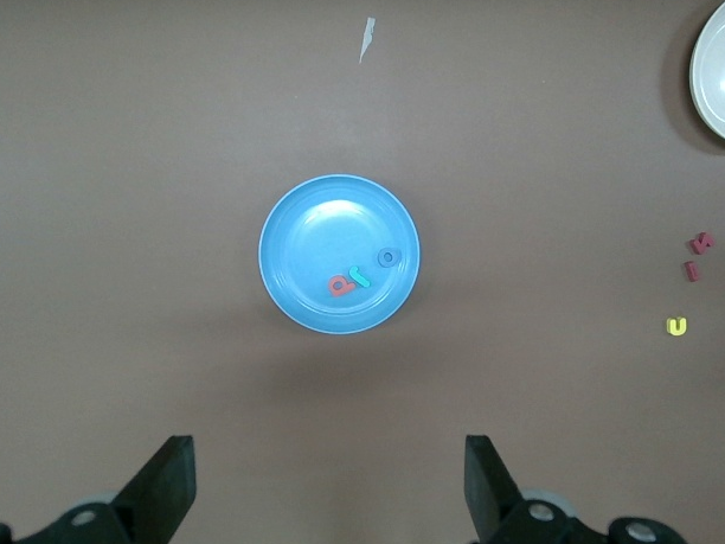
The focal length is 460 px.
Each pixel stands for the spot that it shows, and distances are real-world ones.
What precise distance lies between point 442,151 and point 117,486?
622 millimetres

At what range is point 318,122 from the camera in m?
0.57

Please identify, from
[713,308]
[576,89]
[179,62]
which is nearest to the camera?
[179,62]

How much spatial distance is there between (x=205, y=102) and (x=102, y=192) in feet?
0.56

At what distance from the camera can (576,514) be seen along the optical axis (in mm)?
667

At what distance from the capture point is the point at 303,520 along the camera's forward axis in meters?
0.64

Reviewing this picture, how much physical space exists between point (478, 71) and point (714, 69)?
302mm

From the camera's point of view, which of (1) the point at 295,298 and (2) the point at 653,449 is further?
(2) the point at 653,449

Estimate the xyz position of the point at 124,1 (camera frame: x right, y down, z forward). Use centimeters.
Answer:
(-27.9, -31.7, 53.2)

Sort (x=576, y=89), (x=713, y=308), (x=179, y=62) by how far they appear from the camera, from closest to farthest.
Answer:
(x=179, y=62)
(x=576, y=89)
(x=713, y=308)

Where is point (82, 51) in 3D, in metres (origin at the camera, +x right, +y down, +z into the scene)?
(-0.332, -0.261, 0.537)

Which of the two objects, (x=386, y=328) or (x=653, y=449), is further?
(x=653, y=449)

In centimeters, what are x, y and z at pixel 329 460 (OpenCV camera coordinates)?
(-4.5, 25.9, 63.0)

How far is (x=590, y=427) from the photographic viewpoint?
0.65m

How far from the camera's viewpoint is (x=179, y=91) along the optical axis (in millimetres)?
551

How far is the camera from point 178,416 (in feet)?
2.00

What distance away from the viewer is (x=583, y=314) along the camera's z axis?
24.60 inches

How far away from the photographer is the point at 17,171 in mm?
552

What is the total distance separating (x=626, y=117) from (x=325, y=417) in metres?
0.56

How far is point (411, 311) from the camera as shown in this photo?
1.997 feet

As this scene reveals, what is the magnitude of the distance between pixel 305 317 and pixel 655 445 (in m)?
0.54

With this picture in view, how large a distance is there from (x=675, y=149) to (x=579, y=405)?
368mm

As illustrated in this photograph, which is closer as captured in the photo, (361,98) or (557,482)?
(361,98)
